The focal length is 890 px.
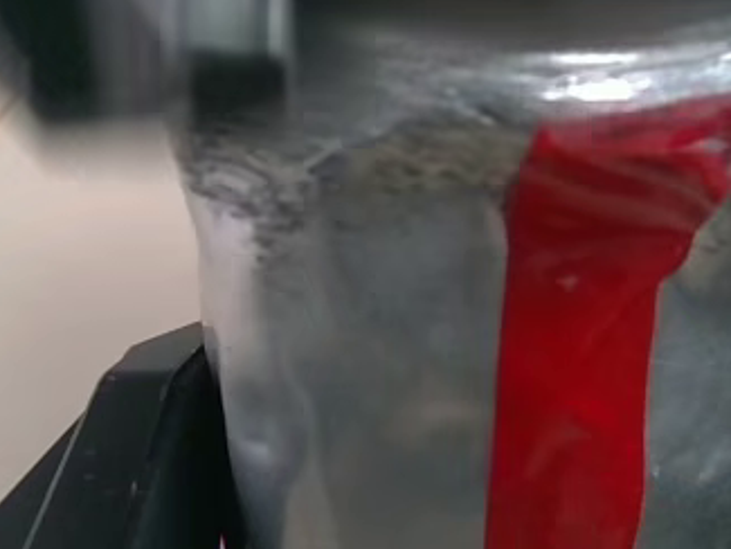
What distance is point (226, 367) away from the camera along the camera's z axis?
68 millimetres

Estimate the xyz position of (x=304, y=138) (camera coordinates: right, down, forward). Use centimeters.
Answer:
(-0.4, -0.9, 5.6)

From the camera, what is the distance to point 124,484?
0.07 meters

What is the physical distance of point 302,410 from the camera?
63 mm

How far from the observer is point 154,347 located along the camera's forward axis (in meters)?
0.08

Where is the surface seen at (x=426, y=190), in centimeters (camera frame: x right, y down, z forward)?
(0.4, -0.5, 5.5)

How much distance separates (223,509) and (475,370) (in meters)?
0.04

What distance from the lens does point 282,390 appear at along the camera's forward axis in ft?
0.21

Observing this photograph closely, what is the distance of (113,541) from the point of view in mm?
63

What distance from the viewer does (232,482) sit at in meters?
0.09

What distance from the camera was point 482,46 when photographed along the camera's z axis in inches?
2.16

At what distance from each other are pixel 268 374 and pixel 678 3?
37 mm

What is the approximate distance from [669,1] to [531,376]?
2.5 cm

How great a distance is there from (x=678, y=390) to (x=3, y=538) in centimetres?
4.8

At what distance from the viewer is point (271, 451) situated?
6.7 cm

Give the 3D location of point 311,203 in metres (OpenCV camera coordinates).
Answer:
(-0.003, -0.004, 0.057)

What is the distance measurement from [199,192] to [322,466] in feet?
0.07

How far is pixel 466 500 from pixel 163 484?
0.079 feet
